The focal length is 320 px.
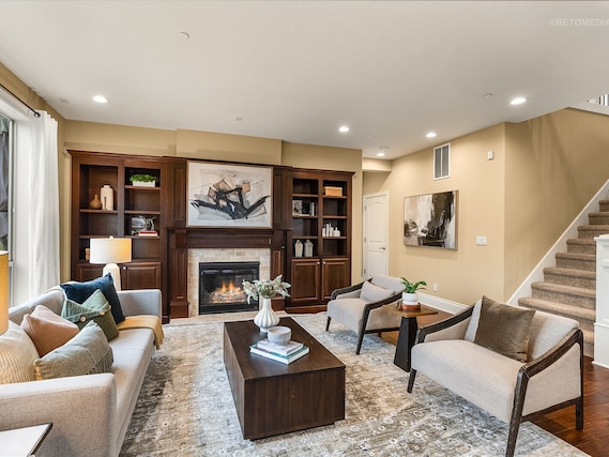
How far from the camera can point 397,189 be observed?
658 cm

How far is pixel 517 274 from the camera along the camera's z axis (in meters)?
4.52

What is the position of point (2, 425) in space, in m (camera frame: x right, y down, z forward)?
(-1.23, 0.80, 1.23)

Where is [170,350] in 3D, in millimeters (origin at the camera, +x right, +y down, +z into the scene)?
(-1460, 1327, 3381)

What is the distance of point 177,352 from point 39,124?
9.66 feet

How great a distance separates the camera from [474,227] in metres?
4.87

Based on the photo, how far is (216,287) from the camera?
494 cm

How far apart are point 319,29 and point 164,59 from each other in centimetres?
141

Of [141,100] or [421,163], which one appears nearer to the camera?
[141,100]

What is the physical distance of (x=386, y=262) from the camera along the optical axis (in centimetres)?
678

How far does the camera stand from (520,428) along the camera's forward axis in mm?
2187

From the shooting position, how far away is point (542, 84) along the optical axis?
3269 millimetres

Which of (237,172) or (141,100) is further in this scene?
(237,172)

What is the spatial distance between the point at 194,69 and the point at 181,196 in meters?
2.17

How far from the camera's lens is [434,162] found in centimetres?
564

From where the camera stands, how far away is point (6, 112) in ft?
10.1

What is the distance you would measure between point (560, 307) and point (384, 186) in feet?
12.5

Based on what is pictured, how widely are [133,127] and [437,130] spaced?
14.9ft

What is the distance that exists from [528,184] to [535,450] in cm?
370

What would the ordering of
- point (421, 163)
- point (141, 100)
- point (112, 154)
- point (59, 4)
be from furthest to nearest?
point (421, 163) → point (112, 154) → point (141, 100) → point (59, 4)

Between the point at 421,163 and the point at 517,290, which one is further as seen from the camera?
the point at 421,163

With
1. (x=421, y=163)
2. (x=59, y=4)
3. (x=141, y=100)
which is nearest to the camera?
(x=59, y=4)

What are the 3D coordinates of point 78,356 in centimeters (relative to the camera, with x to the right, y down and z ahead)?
(-121, 69, 164)
